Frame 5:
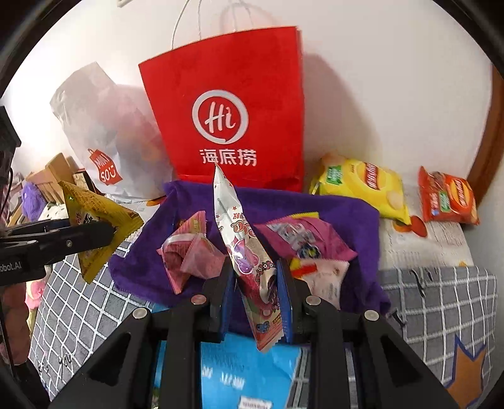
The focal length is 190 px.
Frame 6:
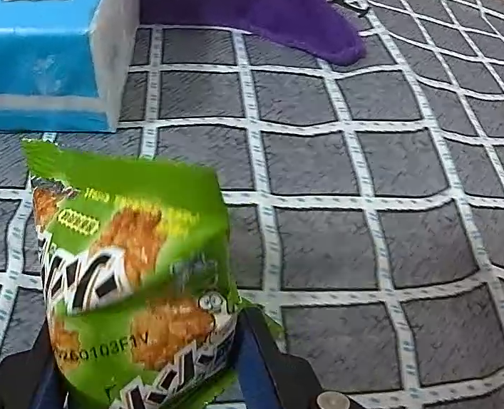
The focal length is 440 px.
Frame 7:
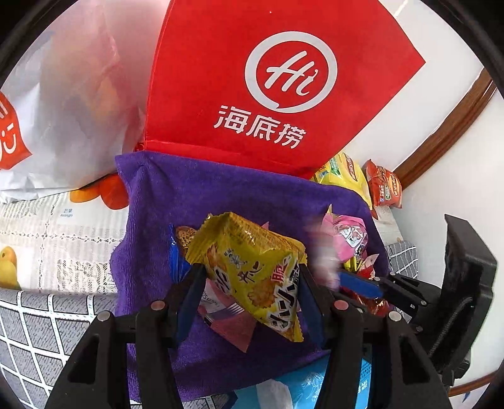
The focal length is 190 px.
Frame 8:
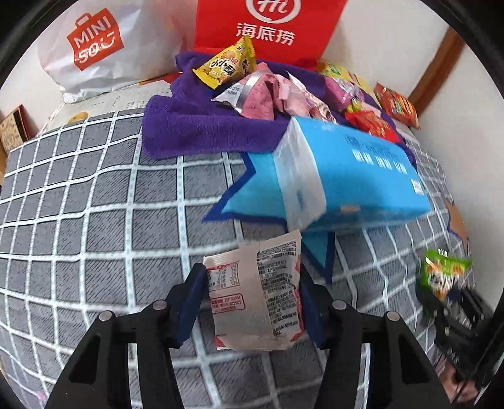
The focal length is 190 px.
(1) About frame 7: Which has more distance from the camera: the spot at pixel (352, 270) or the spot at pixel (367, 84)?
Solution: The spot at pixel (352, 270).
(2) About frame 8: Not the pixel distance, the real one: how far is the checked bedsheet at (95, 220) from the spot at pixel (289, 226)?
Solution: 6 in.
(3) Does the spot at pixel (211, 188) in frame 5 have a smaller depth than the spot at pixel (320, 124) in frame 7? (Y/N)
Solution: N.
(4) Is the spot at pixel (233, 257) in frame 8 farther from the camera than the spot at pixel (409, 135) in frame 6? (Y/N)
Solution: N.
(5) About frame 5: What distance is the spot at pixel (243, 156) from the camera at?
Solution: 11 in.
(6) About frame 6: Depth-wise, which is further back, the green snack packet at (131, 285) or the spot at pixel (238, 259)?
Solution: The spot at pixel (238, 259).
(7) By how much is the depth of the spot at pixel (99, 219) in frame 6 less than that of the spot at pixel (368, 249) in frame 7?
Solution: 7 in.
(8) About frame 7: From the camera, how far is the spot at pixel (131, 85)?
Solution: 5 in.
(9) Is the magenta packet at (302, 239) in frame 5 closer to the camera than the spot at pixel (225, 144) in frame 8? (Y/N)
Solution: N.
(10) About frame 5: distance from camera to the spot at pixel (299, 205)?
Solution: 12 in.
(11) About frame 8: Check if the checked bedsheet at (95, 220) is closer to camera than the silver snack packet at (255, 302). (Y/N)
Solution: N.
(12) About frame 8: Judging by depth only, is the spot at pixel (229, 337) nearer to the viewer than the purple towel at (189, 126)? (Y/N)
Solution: Y.
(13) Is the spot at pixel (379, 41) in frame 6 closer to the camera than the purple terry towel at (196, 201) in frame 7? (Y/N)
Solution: N.
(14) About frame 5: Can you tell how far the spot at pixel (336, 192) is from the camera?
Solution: 11 in.
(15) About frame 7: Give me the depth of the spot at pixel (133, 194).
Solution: 6 in.
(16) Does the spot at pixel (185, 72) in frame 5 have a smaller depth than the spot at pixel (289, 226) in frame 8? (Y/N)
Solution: N.
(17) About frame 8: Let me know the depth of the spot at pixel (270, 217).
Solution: 6 in.
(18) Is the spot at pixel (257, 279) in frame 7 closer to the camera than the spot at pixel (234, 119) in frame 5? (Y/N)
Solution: Y.
